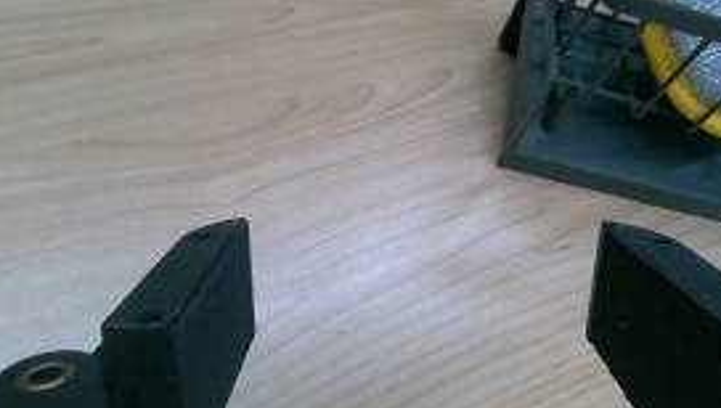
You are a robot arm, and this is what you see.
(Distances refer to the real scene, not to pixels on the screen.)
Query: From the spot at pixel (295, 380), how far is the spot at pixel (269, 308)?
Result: That's roughly 30 mm.
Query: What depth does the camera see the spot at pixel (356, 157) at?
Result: Close to 272 mm.
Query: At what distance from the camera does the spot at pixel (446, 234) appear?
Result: It's about 260 mm away.
